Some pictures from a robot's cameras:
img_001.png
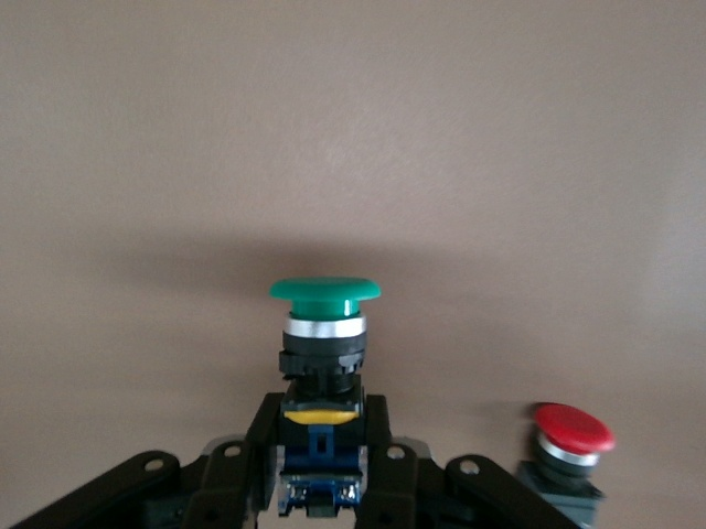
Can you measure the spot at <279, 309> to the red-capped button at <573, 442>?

170 millimeters.

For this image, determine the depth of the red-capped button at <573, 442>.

220 millimeters.

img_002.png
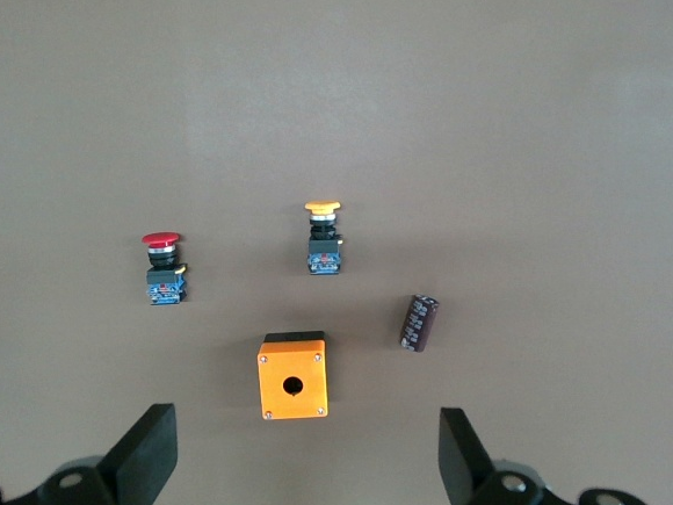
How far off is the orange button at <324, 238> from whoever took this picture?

497 millimeters.

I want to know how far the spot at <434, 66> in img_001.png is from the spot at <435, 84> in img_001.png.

9 millimeters.

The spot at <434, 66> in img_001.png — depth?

220 millimeters.

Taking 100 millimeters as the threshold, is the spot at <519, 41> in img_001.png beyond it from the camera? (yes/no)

Yes.

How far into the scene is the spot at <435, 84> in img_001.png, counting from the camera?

221 millimeters.

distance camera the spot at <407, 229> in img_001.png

232 millimeters.

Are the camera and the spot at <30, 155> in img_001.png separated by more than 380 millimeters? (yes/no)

No.

